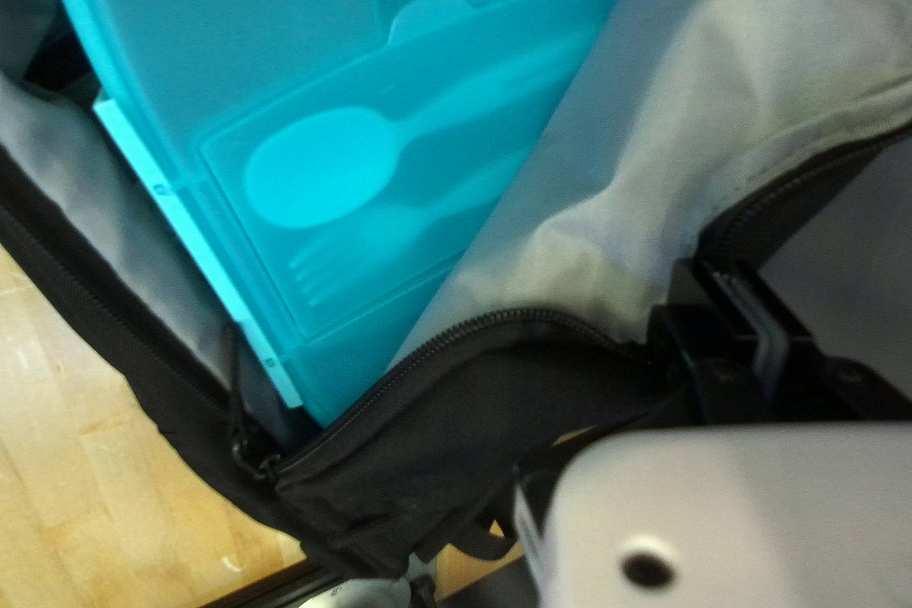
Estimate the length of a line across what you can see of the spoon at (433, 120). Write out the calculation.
Actual span ≈ 12.9 cm
Edges: (248, 198), (580, 59)
Apparent span = √((580 - 248)² + (198 - 59)²) = 360 px
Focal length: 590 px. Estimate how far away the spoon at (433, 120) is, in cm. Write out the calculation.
Depth = focal length · actual span / apparent span = 590 · 12.9 / 360 = 21.1 cm
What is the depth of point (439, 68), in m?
0.197
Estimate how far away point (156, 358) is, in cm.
19.2
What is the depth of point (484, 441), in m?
0.173
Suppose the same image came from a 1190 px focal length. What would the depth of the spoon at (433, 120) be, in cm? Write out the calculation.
Depth = focal length · actual span / apparent span = 1190 · 12.9 / 360 = 42.6 cm
